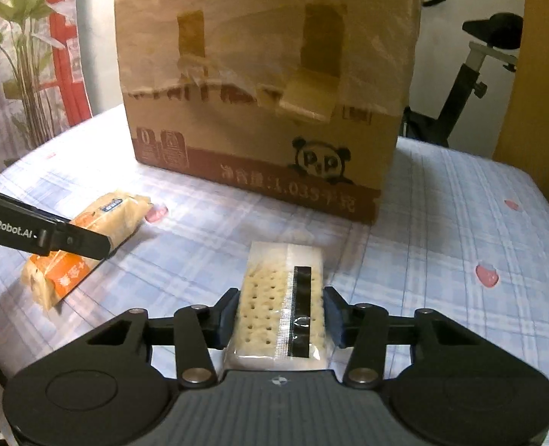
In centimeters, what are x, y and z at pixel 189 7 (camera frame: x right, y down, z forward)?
(-6.9, -17.3, 17.2)

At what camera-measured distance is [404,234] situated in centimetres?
22.1

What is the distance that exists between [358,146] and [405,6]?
4.21 inches

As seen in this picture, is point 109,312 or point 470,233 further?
point 470,233

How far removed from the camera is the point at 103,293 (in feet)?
0.560

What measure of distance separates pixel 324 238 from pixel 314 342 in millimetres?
118

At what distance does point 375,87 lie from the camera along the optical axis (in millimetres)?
162

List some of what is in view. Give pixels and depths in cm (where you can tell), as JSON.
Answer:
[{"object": "potted plant", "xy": [19, 49]}, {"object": "clear cracker packet", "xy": [282, 296]}, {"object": "wooden panel", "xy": [548, 87]}, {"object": "exercise bike", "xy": [468, 68], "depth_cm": 61.6}]

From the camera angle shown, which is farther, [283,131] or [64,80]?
[64,80]

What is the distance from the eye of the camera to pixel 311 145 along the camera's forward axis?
0.208m

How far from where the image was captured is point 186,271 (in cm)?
19.0

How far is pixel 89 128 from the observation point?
0.454 meters

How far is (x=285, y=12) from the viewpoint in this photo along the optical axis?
0.500ft

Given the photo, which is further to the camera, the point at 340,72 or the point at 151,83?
the point at 151,83

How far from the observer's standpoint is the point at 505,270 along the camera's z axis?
18.2 cm

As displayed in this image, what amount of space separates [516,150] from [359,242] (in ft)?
1.493

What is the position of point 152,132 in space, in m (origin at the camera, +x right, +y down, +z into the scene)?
(-0.131, -0.098, 0.274)

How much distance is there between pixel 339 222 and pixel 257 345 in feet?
0.484
